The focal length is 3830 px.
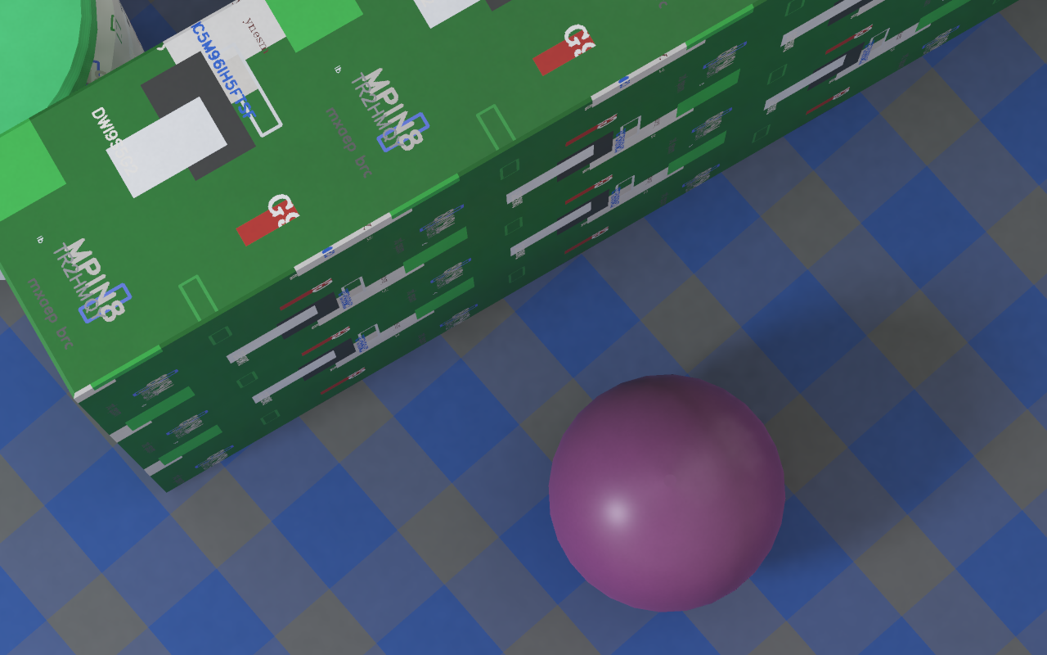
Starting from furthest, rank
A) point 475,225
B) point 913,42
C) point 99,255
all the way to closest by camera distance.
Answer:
point 913,42, point 475,225, point 99,255

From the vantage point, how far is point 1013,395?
3.116 ft

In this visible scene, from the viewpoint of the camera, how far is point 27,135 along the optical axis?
2.535 feet

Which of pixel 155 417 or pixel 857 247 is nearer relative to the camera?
pixel 155 417

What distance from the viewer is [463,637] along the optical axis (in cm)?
94.2

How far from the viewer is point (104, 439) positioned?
3.117 feet

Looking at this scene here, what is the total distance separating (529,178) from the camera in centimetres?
81.7

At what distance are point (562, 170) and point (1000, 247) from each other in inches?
6.59

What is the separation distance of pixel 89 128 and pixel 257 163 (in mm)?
35

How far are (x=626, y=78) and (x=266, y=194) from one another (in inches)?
3.01

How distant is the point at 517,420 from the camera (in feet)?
3.116

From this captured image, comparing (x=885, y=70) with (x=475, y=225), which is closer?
(x=475, y=225)

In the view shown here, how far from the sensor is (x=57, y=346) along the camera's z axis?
2.514ft

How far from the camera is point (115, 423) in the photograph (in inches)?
32.20

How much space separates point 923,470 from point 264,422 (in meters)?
0.163

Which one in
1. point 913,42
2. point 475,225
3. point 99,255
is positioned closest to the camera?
point 99,255

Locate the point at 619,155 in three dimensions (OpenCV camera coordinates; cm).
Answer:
(2.1, -3.8, 85.3)

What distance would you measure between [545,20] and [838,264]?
0.655 feet

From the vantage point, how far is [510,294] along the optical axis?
954 mm

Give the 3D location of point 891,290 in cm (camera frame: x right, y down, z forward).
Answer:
(9.1, -0.9, 95.4)

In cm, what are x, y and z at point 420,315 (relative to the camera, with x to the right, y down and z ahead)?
(-2.4, -0.3, 90.7)

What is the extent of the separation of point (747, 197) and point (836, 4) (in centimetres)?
13.8
